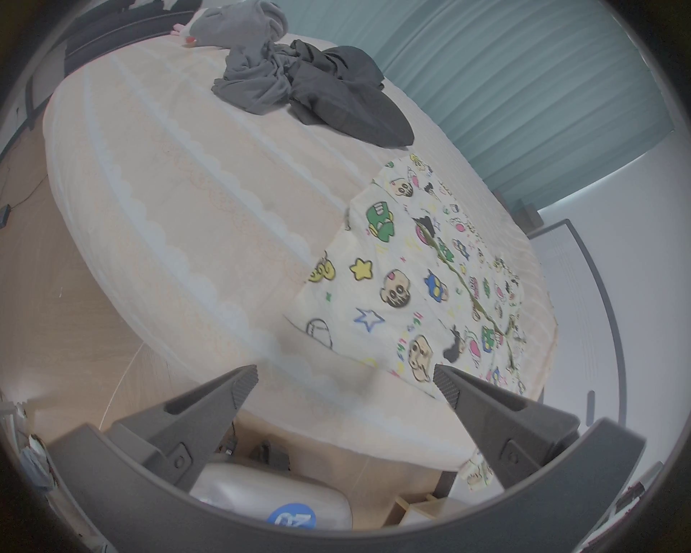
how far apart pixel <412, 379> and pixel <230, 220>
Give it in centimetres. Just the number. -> 22.6
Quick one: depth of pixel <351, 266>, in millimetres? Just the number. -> 177
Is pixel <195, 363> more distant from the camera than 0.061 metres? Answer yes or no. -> Yes.
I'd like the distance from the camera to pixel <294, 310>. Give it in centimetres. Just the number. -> 13.7
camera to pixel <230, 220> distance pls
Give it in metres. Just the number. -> 0.130
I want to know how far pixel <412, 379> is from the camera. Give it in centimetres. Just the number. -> 17.4
